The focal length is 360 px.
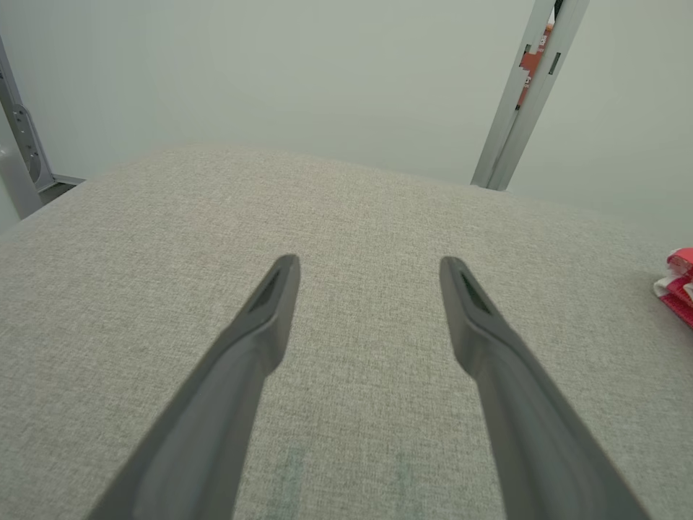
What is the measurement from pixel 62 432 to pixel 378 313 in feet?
0.545

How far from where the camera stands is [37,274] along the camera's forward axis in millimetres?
228

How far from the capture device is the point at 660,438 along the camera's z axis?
0.178 meters

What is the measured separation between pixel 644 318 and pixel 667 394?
6.6 cm

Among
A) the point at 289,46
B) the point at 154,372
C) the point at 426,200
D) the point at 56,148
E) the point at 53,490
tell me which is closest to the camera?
the point at 53,490

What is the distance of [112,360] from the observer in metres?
0.185

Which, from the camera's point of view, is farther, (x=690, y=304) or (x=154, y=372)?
(x=690, y=304)

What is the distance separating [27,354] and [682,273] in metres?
0.420

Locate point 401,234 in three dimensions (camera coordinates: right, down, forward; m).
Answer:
(0.046, -0.022, 0.293)

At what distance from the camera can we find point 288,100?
665 mm

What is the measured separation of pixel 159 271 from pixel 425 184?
11.04 inches

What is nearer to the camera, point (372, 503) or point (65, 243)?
point (372, 503)

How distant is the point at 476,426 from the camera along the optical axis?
0.577ft

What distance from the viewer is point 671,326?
9.60 inches

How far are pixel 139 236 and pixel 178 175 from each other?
10.5 centimetres

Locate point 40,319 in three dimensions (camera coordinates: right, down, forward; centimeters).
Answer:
(-17.3, 3.4, 20.0)

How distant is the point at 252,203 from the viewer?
1.017ft

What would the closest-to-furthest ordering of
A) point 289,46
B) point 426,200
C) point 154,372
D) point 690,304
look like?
point 154,372 < point 690,304 < point 426,200 < point 289,46

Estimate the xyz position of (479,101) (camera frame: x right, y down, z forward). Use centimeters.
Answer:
(24.1, -28.7, 61.7)

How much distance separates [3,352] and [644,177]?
36.23 inches

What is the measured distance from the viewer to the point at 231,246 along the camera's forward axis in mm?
261

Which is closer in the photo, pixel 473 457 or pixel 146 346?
pixel 473 457

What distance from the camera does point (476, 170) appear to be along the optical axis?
0.698 meters
